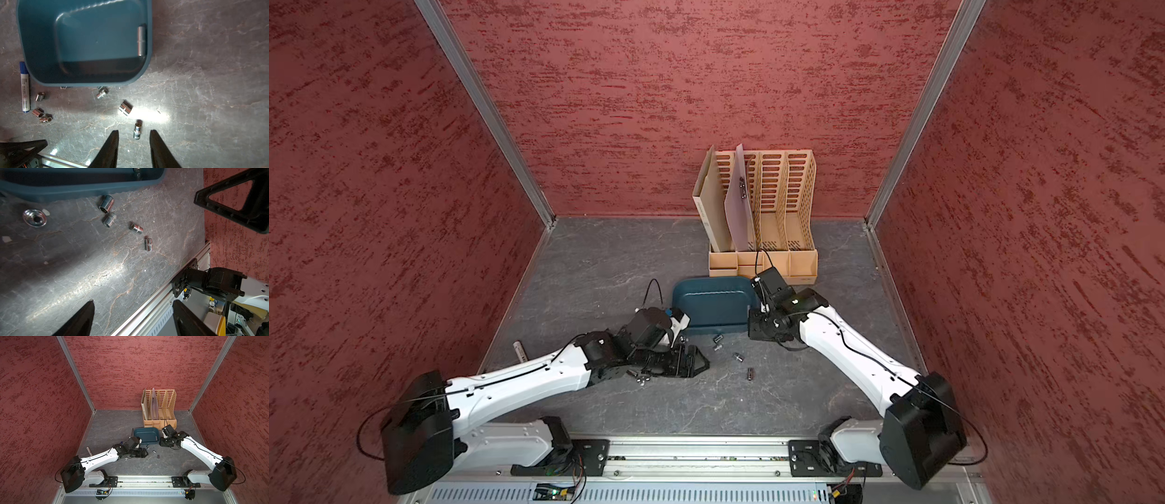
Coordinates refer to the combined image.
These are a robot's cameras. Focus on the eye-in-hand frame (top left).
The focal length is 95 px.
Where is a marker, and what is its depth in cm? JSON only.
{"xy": [25, 90], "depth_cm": 27.7}
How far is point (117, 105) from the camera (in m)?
0.225
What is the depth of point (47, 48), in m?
0.217
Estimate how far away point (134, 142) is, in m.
0.228
